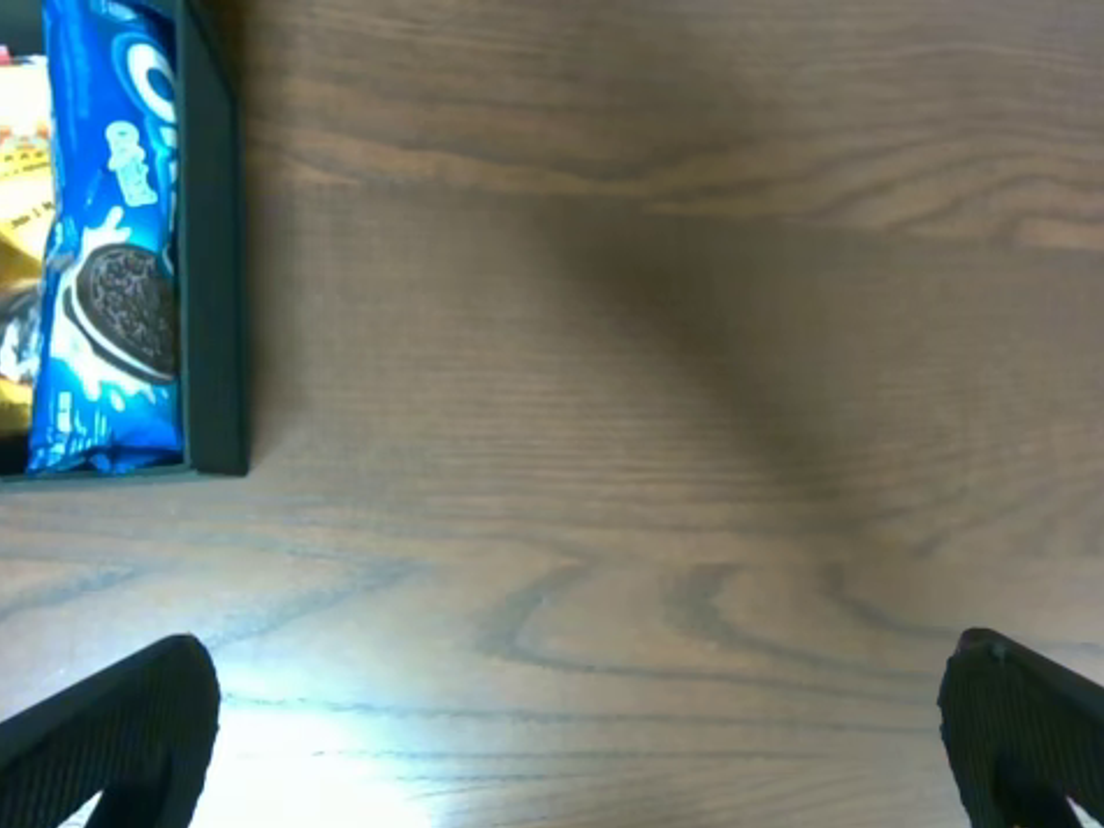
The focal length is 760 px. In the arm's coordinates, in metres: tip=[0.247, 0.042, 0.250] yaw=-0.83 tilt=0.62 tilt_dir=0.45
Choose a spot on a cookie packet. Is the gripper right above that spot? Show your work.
Cookie packet: at (112, 256)
Going straight down, the gripper lands at: (459, 578)
Error right in the picture ≈ -0.122 m
Error up in the picture ≈ 0.107 m
Picture right, in the arm's axes = (cos(yaw), sin(yaw)) = (cos(-0.83), sin(-0.83)) = (0.675, -0.738)
Picture up, in the arm's axes = (-sin(yaw), cos(yaw)) = (0.738, 0.675)
Move = error right * picture right + error up * picture up = -0.122 * (0.675, -0.738) + 0.107 * (0.738, 0.675) = (-0.003, 0.162) m
Goal = tip + move = (0.247, 0.042) + (-0.003, 0.162) = (0.244, 0.204) m
Distance to move = sqrt((-0.003)^2 + 0.162^2) = 0.162 m
Lined up (within 0.02 m)? 0.162 >= 0.02, so no
